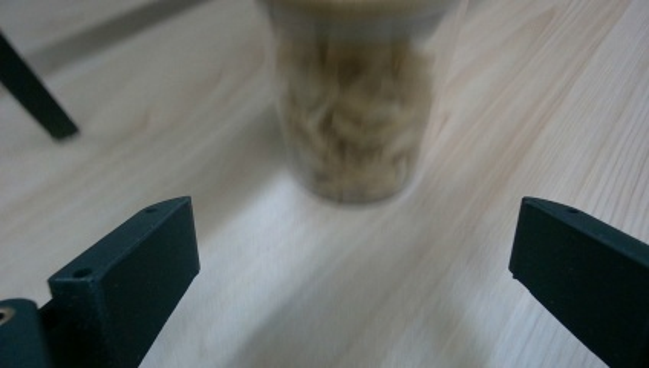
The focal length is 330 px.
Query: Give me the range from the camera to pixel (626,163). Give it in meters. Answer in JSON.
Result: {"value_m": 0.171}
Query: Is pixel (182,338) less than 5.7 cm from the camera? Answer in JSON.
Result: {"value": false}
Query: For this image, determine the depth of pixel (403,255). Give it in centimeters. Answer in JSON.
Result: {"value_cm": 14.6}
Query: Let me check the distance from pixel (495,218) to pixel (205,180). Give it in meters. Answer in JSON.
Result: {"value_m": 0.146}
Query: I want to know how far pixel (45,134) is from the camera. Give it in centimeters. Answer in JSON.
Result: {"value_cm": 20.6}
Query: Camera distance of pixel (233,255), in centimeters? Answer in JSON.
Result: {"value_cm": 15.0}
